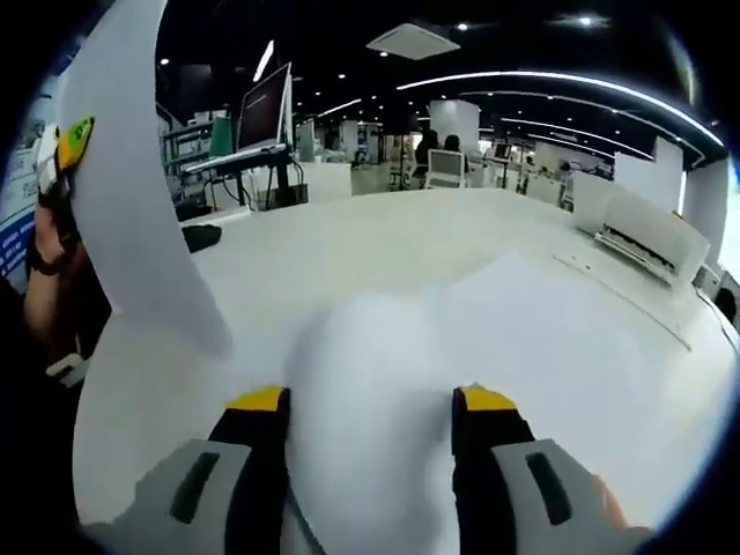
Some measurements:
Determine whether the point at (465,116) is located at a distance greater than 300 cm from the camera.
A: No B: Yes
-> B
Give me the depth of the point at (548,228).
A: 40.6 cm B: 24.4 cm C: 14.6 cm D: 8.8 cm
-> A
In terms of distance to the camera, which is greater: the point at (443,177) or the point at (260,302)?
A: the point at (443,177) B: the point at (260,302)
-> A
